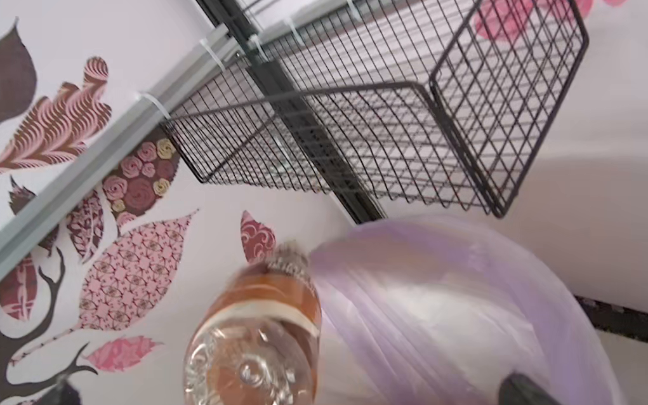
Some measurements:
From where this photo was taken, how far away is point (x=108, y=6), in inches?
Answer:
~17.6 inches.
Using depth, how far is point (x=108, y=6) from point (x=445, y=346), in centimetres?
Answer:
~47.3 centimetres.
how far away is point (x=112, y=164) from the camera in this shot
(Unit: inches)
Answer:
~17.1 inches.
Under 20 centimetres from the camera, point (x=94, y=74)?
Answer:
No.
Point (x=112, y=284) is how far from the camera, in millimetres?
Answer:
~477 millimetres.
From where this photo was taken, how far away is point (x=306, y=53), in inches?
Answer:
~19.8 inches.
